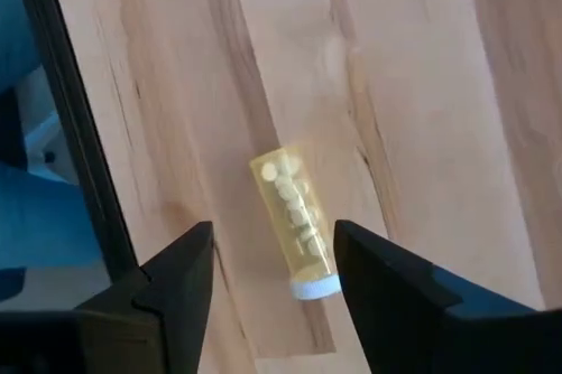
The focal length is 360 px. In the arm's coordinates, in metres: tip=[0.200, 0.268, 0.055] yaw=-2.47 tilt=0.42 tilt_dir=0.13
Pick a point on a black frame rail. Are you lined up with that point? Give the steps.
Black frame rail: pixel (81, 117)
Spot straight below the gripper: (317, 193)
Error right in the picture ≈ -0.130 m
Error up in the picture ≈ 0.036 m
Picture right, in the arm's axes = (cos(yaw), sin(yaw)) = (cos(-2.47), sin(-2.47)) = (-0.783, -0.622)
Picture up, in the arm's axes = (-sin(yaw), cos(yaw)) = (0.622, -0.783)
Move = error right · picture right + error up · picture up = -0.130 · (-0.783, -0.622) + 0.036 · (0.622, -0.783) = (0.124, 0.053) m
Goal = tip + move = (0.200, 0.268) + (0.124, 0.053) = (0.324, 0.321) m
Distance to move = √(0.124² + 0.053²) = 0.135 m
Lined up (within 0.02 m)? 0.135 ≥ 0.02, so no
